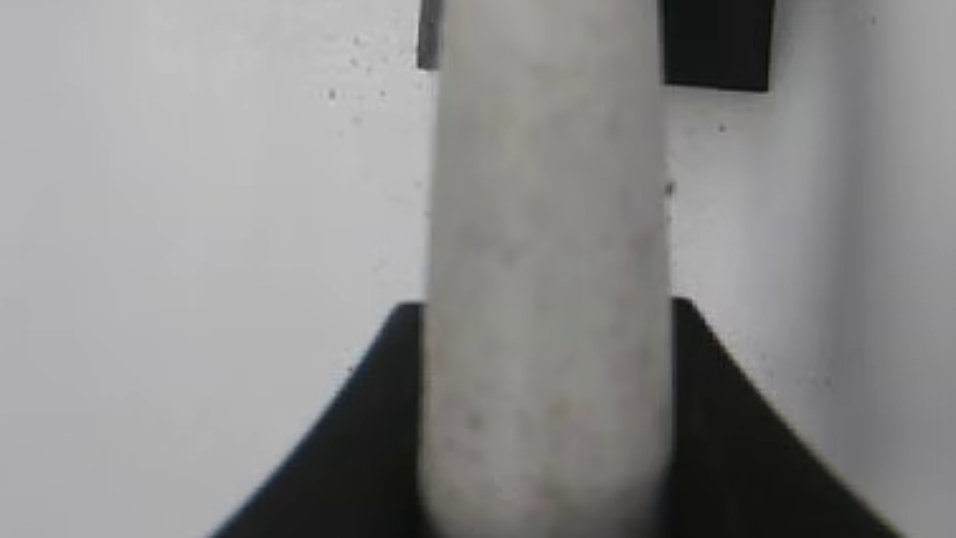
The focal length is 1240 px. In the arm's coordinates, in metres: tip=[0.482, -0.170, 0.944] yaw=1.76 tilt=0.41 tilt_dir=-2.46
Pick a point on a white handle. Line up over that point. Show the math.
White handle: at (543, 189)
Spot straight below the gripper: (547, 399)
Offset right in the image: about 0.007 m
Offset up in the image: about 0.024 m
Image right, in the arm's axes = (cos(yaw), sin(yaw)) = (cos(1.76), sin(1.76)) = (-0.188, 0.982)
Image up, in the arm's axes = (-sin(yaw), cos(yaw)) = (-0.982, -0.188)
Move = offset right * image right + offset up * image up = 0.007 * (-0.188, 0.982) + 0.024 * (-0.982, -0.188) = (-0.025, 0.002) m
Goal = tip + move = (0.482, -0.170) + (-0.025, 0.002) = (0.457, -0.168) m
Length of the move = sqrt((-0.025)^2 + 0.002^2) = 0.025 m
Lined up before the move (within 0.02 m)? 0.025 >= 0.02, so no
